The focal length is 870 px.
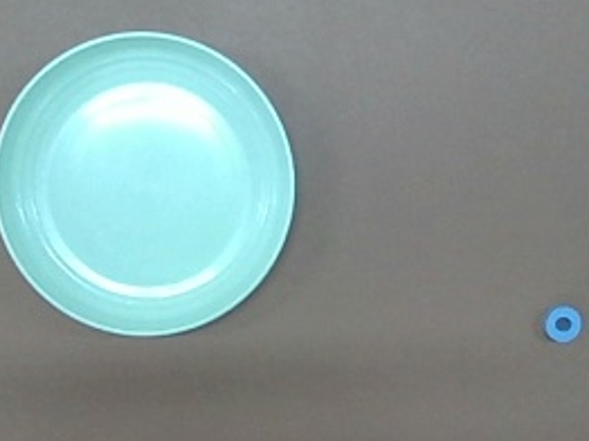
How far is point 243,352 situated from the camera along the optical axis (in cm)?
60.2

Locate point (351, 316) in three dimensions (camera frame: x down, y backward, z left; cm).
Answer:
(6.7, -60.5, -3.9)

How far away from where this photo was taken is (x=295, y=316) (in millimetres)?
602

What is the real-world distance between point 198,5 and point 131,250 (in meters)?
0.169

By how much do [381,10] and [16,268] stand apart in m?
0.301

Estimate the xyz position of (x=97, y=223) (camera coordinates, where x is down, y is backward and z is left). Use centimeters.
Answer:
(0.3, -58.3, 13.3)

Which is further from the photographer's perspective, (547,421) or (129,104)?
(547,421)

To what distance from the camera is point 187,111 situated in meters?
0.583

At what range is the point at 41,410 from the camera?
0.594 meters

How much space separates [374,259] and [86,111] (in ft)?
0.717

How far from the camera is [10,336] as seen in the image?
590 millimetres

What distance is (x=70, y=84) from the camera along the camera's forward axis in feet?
1.863

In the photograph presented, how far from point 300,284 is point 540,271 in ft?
0.546

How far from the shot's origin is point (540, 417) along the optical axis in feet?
2.031

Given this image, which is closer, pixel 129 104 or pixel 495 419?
pixel 129 104

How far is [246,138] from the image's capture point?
58.4cm
